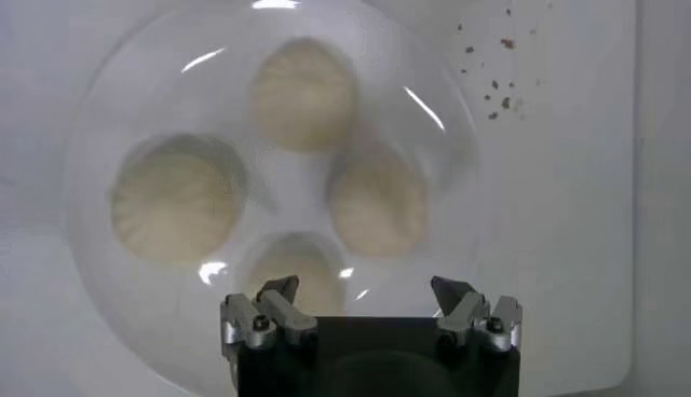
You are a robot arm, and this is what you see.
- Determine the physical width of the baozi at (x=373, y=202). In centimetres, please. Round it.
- I'd put it at 9 centimetres.
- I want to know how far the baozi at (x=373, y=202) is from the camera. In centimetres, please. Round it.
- About 31 centimetres.
